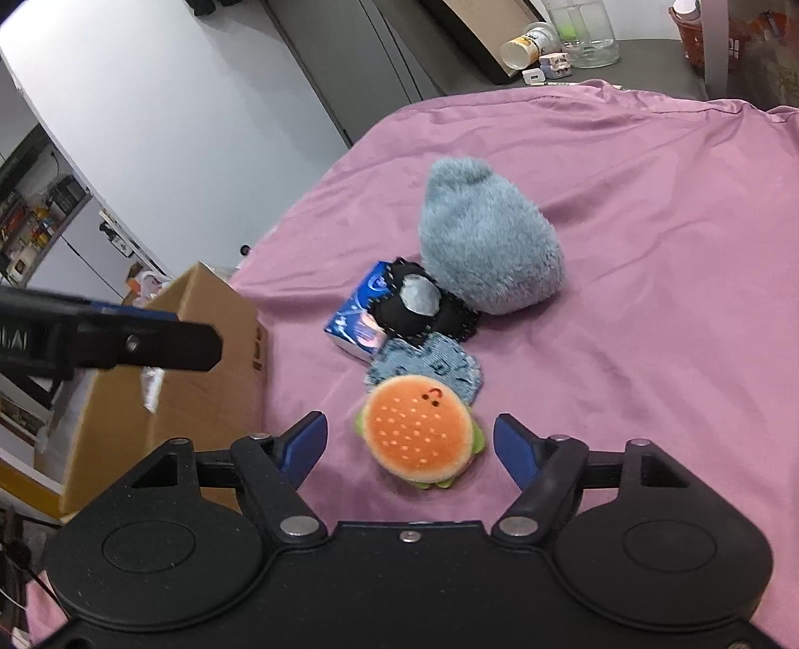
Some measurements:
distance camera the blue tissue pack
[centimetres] It's roughly 25 cm from the lens.
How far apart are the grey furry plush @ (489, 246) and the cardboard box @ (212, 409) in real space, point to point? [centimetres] Looks like 20 cm.
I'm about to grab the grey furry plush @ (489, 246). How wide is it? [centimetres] I'd say 10 cm.
